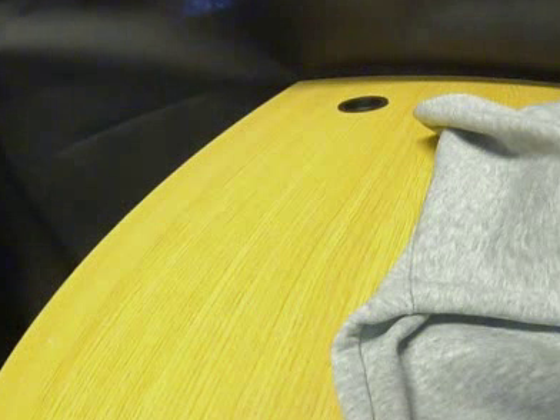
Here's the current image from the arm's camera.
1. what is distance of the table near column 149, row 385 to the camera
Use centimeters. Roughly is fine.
21cm
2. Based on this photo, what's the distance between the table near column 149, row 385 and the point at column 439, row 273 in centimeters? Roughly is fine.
15cm
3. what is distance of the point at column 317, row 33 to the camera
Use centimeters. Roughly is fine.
54cm
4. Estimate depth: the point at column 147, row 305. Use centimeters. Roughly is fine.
27cm
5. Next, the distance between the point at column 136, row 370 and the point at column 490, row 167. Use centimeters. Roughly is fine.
23cm
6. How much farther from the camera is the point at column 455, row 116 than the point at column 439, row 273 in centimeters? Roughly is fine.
9cm
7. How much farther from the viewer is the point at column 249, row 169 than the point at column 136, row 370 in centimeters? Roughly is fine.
18cm
